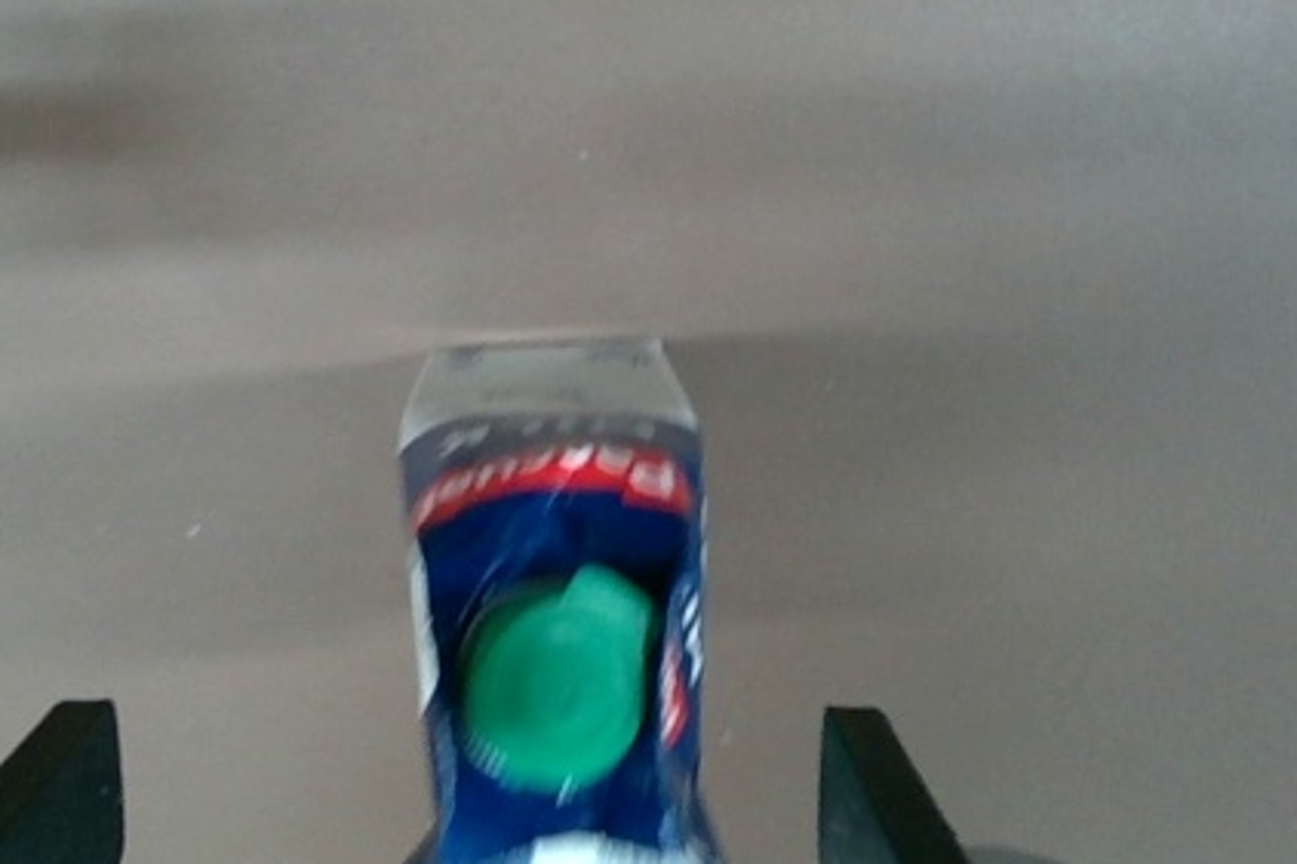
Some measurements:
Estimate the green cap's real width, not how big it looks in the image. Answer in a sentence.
A grasp on the green cap requires a jaw opening of about 3.0 cm.
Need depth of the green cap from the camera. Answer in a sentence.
By my estimate, the green cap is 19.5 cm from the camera.
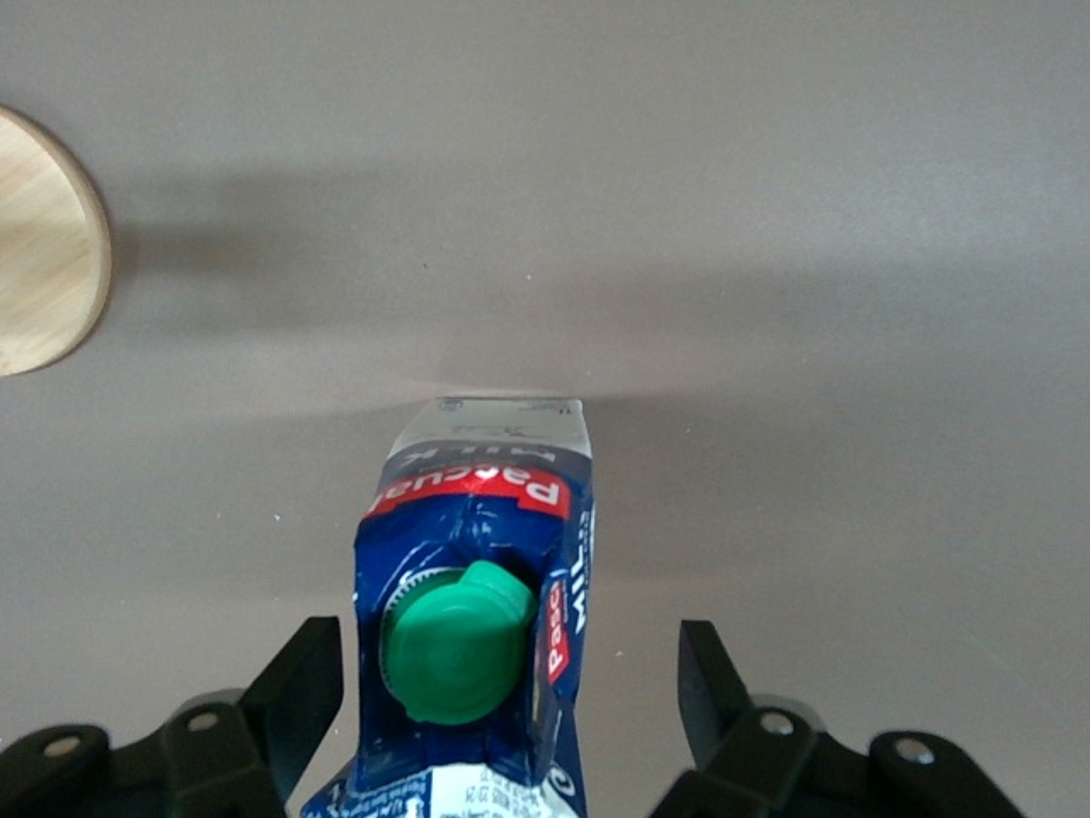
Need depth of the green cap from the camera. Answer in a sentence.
By my estimate, the green cap is 14.1 cm from the camera.
